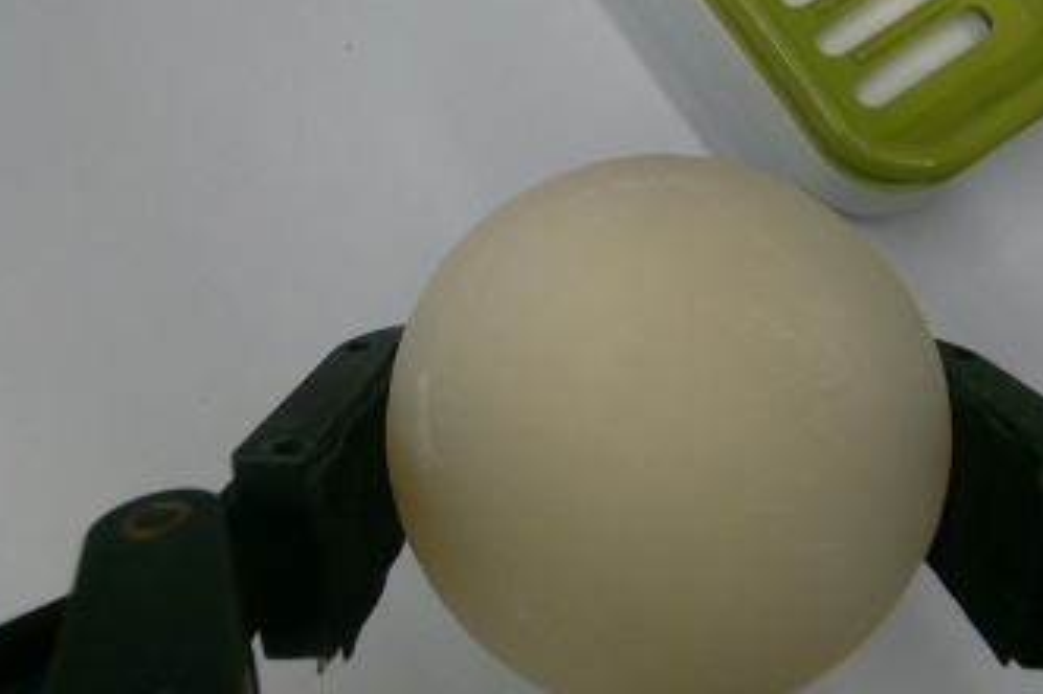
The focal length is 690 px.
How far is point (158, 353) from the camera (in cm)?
18.8
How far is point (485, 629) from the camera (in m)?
0.07
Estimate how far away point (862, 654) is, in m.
0.17
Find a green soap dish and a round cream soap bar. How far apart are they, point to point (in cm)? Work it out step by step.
Green soap dish: at (922, 42), depth ~ 17.5 cm
Round cream soap bar: at (670, 419), depth ~ 6.9 cm
Gap across the image ~ 11.3 cm
Depth gap = 17.5 - 6.9 = 10.6 cm
Total distance = sqrt(gap across the image**2 + depth gap**2) = sqrt(11.3**2 + 10.6**2) = 15.5 cm
